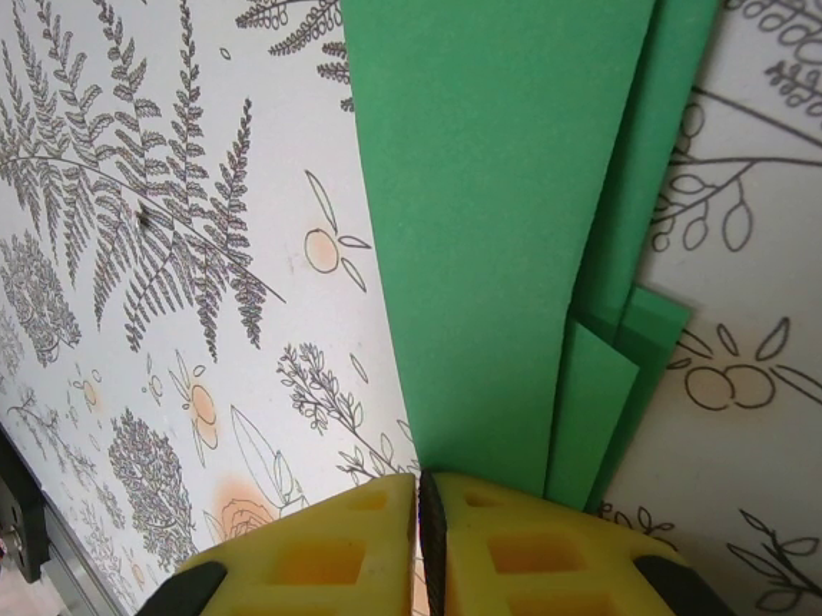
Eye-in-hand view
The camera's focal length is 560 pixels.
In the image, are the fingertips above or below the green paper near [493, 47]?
below
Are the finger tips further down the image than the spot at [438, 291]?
yes
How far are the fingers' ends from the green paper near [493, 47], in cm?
6.9
